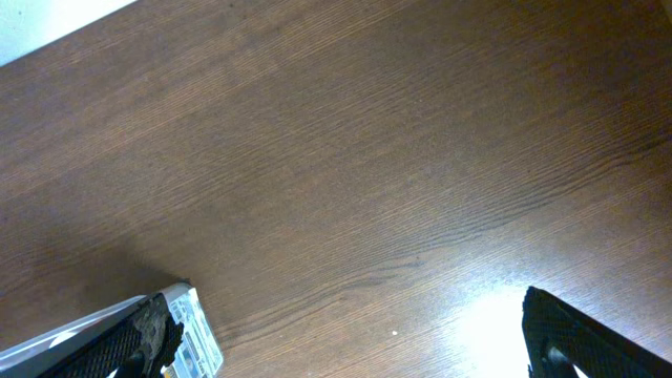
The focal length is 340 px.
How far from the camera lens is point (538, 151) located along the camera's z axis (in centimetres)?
38.8

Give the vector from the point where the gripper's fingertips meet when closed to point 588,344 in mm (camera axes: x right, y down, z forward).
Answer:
(51, -3, -27)

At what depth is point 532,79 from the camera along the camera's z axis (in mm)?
389

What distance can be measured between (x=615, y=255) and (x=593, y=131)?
14.4cm

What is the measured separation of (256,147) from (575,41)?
0.39 m

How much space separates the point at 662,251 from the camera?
386mm

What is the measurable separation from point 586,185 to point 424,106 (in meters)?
0.21

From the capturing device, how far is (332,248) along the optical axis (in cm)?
39.3

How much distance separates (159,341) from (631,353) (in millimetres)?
100

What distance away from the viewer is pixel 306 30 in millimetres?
395

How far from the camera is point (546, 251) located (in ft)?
1.27

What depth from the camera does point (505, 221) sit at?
38.9 cm

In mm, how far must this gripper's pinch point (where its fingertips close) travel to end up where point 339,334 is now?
327

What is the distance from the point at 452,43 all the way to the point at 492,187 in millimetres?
172

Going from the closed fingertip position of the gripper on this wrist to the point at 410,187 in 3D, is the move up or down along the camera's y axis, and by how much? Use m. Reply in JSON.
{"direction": "up", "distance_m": 0.035}

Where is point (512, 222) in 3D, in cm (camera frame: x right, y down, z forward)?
(20.6, 3.9, 38.9)

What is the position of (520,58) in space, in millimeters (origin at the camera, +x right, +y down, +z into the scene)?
(216, -149, 390)

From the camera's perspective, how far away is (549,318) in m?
0.08

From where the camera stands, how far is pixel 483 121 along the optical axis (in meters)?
0.39

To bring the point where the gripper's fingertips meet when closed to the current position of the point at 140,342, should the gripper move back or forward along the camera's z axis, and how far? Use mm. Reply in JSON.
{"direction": "back", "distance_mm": 20}

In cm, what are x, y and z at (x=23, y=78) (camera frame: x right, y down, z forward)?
(-36.8, -13.0, 40.2)

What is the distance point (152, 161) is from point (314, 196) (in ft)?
0.64
